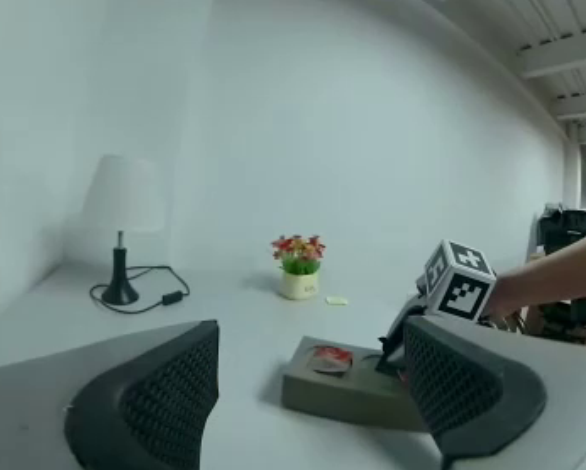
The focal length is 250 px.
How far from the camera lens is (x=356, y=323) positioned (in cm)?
67.2

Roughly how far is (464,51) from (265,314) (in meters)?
2.423

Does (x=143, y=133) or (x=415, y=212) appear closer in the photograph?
(x=143, y=133)

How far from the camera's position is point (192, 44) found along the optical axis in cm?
77.0

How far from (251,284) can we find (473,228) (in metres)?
1.918

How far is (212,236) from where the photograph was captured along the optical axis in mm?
1157

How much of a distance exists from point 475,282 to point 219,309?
591mm

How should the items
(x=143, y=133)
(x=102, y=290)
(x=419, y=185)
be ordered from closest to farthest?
1. (x=102, y=290)
2. (x=143, y=133)
3. (x=419, y=185)

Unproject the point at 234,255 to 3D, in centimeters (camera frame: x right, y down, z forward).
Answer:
(-27.6, 10.0, 121.1)

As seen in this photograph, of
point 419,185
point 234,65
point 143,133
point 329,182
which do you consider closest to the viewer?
point 143,133

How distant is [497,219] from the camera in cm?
199.5

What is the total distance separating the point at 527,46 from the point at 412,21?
174.7cm

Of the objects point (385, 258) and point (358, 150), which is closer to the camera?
point (358, 150)

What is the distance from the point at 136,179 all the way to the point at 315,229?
0.944 m

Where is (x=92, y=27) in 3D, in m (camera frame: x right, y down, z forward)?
(-0.695, -0.654, 0.557)

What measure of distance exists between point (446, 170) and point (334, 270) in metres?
1.102

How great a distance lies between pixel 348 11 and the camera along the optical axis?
114.2 cm

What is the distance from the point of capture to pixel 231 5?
0.941 m

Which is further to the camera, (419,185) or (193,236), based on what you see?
(419,185)

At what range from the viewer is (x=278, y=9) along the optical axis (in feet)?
3.344

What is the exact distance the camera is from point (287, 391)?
370 mm

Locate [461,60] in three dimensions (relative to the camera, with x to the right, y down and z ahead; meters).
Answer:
(1.381, -1.369, 1.518)

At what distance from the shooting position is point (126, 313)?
22.05 inches
